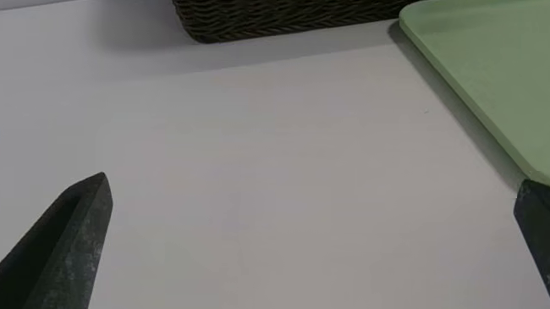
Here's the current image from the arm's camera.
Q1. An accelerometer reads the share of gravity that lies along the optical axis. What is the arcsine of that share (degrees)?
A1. 35

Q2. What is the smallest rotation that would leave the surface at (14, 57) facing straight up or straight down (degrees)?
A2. 0

